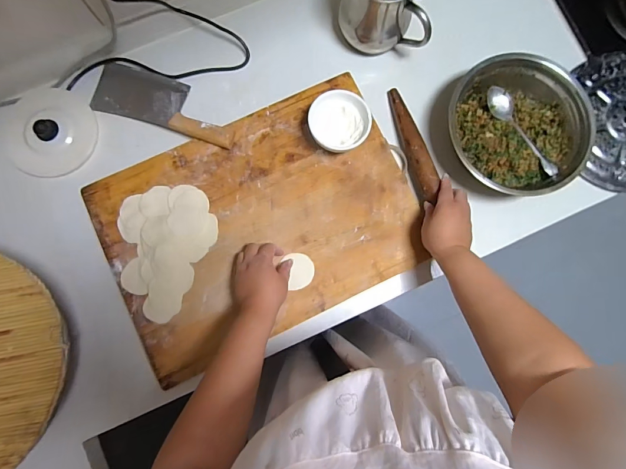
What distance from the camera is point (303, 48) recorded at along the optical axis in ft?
2.158

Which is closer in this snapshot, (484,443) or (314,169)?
(484,443)

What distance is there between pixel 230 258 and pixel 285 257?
8.9 centimetres

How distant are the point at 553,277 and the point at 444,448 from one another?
1.937 m

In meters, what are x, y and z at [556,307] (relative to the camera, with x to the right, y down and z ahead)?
(1.261, 0.378, 1.873)

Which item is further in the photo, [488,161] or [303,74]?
[303,74]

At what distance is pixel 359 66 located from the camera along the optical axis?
65.7 cm

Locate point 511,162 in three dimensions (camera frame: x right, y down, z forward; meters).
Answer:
(0.319, -0.116, 0.578)

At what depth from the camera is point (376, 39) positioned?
62.2cm

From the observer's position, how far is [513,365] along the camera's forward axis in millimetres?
375

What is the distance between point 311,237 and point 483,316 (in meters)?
0.282

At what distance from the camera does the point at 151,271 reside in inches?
22.48

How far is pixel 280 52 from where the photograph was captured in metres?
0.655

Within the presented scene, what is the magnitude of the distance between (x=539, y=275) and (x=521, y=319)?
177.2 centimetres

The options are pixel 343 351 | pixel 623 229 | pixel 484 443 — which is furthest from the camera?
pixel 623 229

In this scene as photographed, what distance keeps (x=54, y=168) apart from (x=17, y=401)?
356mm

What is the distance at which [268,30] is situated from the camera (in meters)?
0.656

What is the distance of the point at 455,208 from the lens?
0.540 meters

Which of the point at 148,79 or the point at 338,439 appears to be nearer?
the point at 338,439

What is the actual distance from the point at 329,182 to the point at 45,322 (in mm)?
455

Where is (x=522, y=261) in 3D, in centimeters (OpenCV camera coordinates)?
(110.3, 14.1, 190.1)

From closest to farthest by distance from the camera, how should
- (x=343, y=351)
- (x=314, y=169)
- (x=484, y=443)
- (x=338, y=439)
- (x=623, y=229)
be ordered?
(x=484, y=443) < (x=338, y=439) < (x=343, y=351) < (x=314, y=169) < (x=623, y=229)

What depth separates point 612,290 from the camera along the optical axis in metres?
1.638
